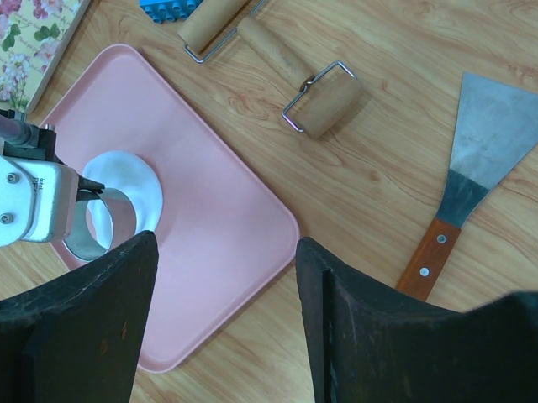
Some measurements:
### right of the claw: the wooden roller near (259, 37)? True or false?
true

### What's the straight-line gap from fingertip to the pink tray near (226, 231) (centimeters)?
20.9

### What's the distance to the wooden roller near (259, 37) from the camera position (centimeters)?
34.1

